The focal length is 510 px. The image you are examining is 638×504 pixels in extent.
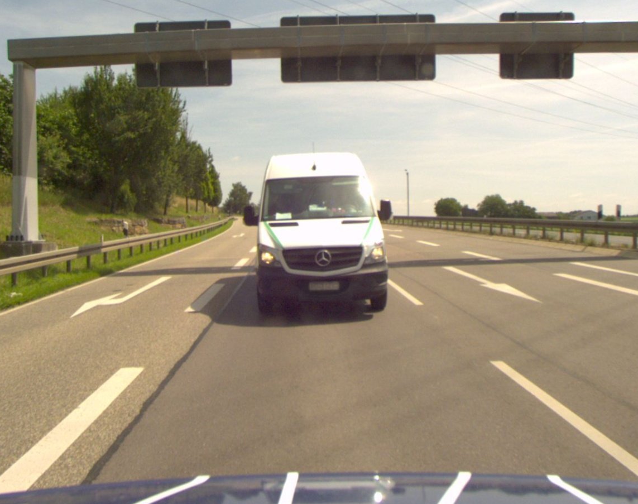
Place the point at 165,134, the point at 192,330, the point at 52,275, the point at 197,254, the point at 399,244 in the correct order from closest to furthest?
the point at 192,330 < the point at 52,275 < the point at 197,254 < the point at 399,244 < the point at 165,134

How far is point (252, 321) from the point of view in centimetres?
772

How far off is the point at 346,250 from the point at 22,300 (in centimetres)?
654

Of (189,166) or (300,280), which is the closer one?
(300,280)

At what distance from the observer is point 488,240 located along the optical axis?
23395 mm

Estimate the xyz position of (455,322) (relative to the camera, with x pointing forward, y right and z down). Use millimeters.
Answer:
(7499, 1942, 991)

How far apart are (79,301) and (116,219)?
1468 centimetres

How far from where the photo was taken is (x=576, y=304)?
857 centimetres

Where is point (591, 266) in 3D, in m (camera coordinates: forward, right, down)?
(13.19, 6.82, 0.33)

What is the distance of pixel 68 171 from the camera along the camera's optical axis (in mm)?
23585

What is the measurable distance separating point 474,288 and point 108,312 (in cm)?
694

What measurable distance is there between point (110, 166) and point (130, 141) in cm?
167

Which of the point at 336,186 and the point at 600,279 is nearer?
the point at 336,186

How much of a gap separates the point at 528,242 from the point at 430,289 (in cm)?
1122

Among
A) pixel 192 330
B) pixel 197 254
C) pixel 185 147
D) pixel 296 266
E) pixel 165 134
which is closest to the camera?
pixel 296 266

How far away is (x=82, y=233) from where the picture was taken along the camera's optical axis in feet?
65.2

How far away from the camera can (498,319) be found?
7610 millimetres

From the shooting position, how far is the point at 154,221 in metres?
33.5

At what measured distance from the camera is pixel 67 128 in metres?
24.6

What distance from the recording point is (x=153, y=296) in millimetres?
10297

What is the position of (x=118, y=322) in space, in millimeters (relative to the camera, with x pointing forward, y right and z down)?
(7945, -3178, 1094)

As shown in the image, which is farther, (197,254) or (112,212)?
(112,212)

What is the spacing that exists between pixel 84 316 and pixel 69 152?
20039 millimetres
